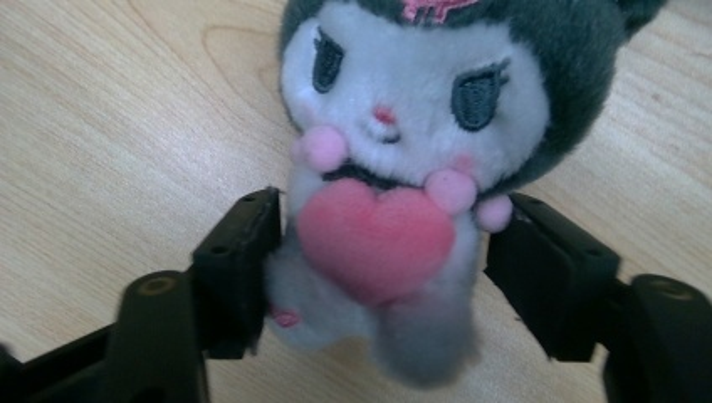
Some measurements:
larger camera distance the surface at (244, 46) or the surface at (474, 183): the surface at (244, 46)
distance from camera to the surface at (180, 34): 12 cm
the surface at (247, 277) or the surface at (345, 341) in front: the surface at (247, 277)
the surface at (244, 46) ↔ the surface at (345, 341) distance: 10 cm
sensor-to-surface at (266, 151) distance: 12 cm
the surface at (608, 190) z-depth: 11 cm
